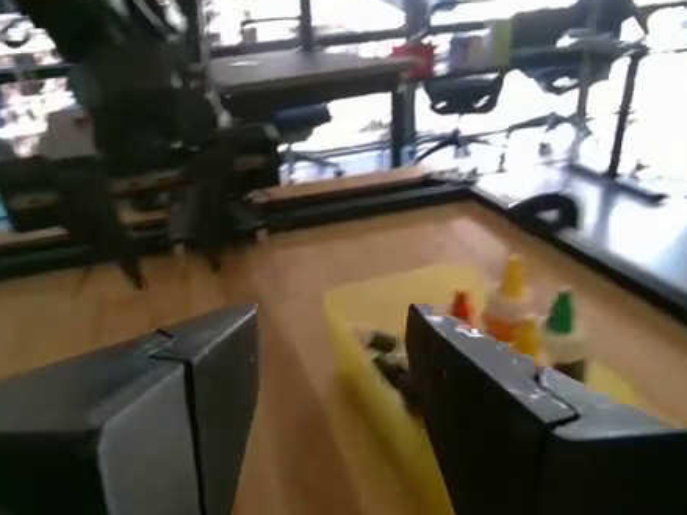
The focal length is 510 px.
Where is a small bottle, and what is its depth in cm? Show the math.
Position in the image: (507, 307)
Edges: (496, 291), (530, 309)
Size in the image = sqrt((530 - 496)^2 + (309 - 291)^2) = 38 px
True size ≈ 2.3 cm
Distance from the camera = focal length * true size / size in the image = 510 * 2.3 / 38 = 30.9 cm
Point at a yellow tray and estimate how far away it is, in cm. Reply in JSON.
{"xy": [368, 304], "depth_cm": 42.3}
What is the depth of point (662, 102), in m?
3.691
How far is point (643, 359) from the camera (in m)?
0.398
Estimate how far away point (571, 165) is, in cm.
337.0
